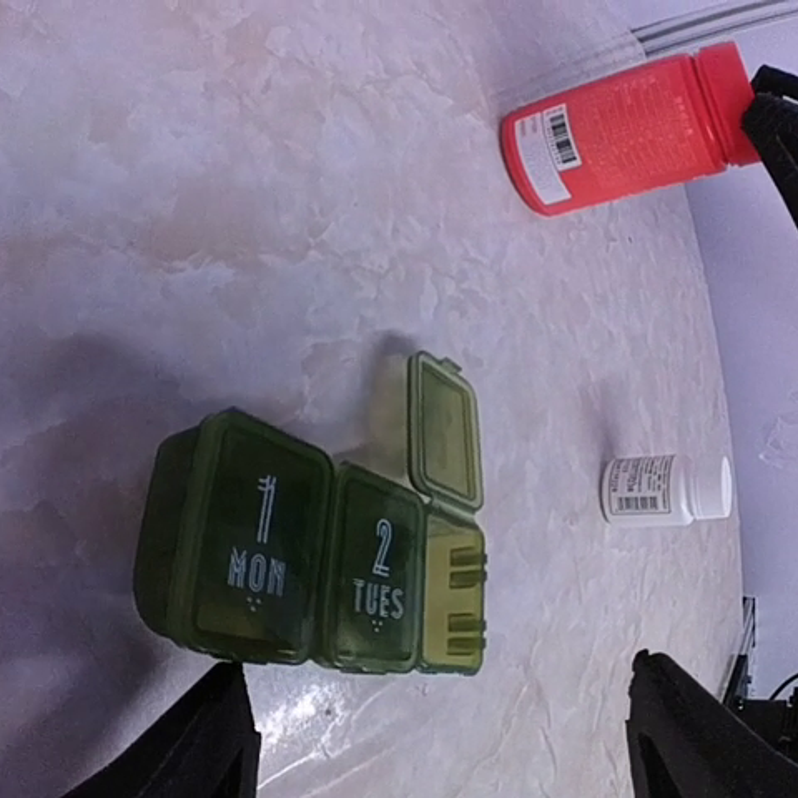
If the bottle at 622,133 were dragged vertically to the bottom of the photo, would the bottom-left quarter contain it?
A) no B) yes
A
With 12 o'clock as straight ahead, which is closer to the direction of the bottle at 622,133 for a viewer at the camera looking where it looks: 3 o'clock or 9 o'clock?
A) 9 o'clock B) 3 o'clock
B
